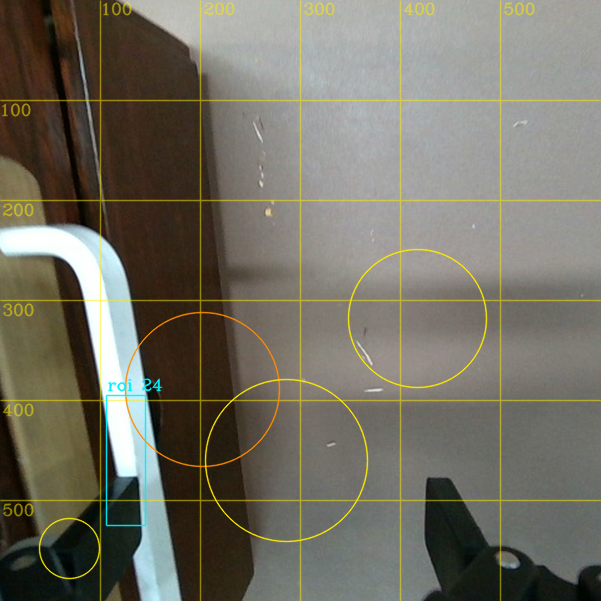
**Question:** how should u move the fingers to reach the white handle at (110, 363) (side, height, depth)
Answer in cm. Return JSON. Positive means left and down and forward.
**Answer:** {"left_cm": 4.7, "down_cm": -4.8, "forward_cm": -2.4}

